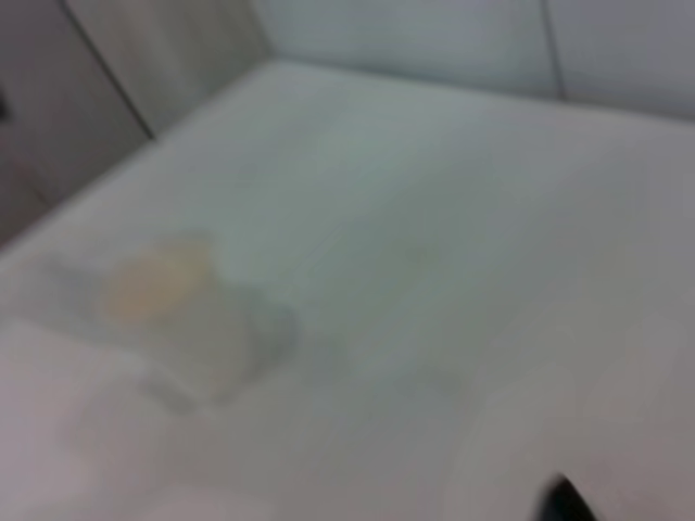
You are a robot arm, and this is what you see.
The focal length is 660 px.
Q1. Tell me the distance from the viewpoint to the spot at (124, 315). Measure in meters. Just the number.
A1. 0.383

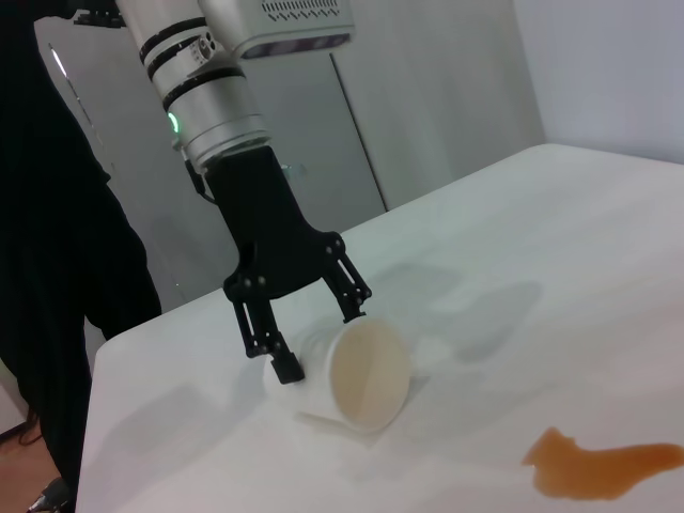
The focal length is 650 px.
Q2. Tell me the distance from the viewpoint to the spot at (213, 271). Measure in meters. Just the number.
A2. 2.129

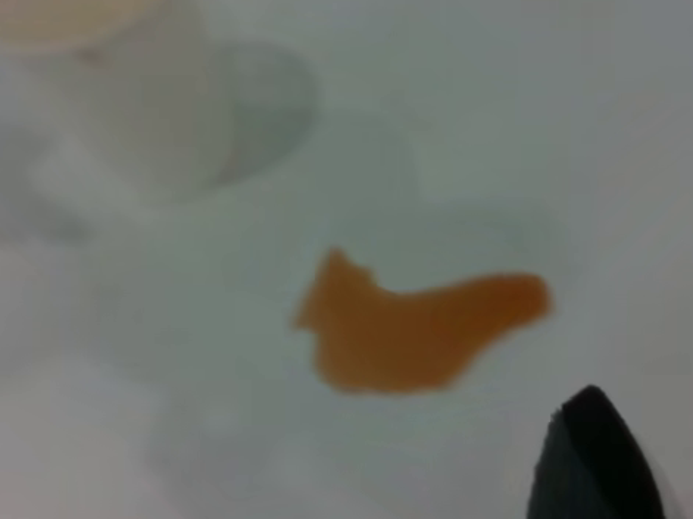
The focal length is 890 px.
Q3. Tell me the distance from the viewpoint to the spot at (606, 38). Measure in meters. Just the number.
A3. 0.321

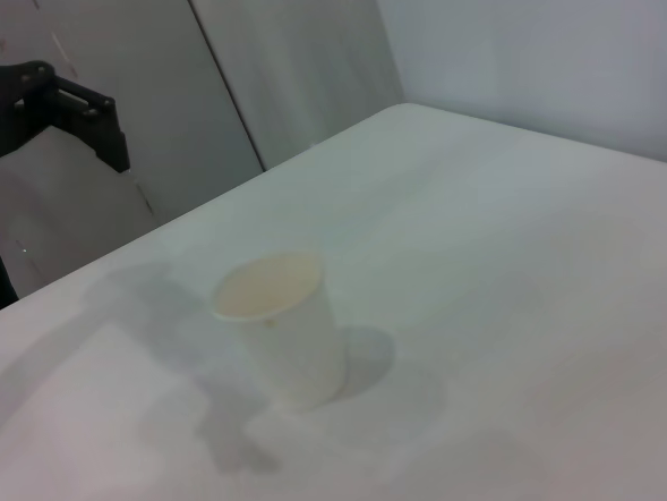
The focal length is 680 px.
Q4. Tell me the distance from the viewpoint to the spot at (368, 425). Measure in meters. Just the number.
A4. 0.395

